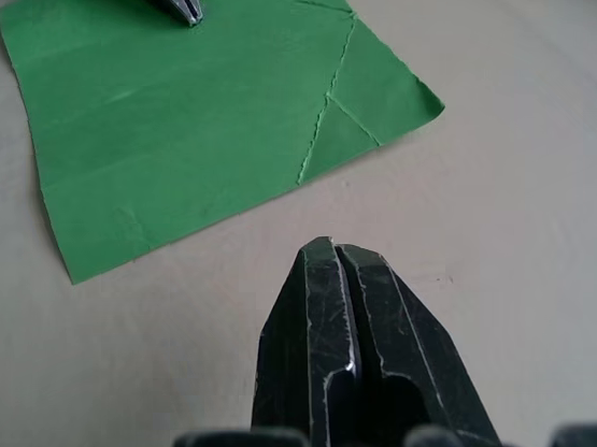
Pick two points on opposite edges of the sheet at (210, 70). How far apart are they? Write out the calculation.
Physical size ≈ 14.6 cm
Opposite edges: (33, 148), (352, 9)
Size in the image = sqrt((352 - 33)^2 + (148 - 9)^2) = 348 px
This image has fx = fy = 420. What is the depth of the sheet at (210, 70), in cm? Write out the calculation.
Depth = focal length * physical size / size in the image = 420 * 14.6 / 348 = 17.6 cm
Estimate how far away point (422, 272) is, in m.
0.133
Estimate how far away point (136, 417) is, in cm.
11.2
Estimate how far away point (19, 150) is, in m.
0.154
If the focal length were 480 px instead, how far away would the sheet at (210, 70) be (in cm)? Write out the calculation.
Depth = focal length * physical size / size in the image = 480 * 14.6 / 348 = 20.1 cm
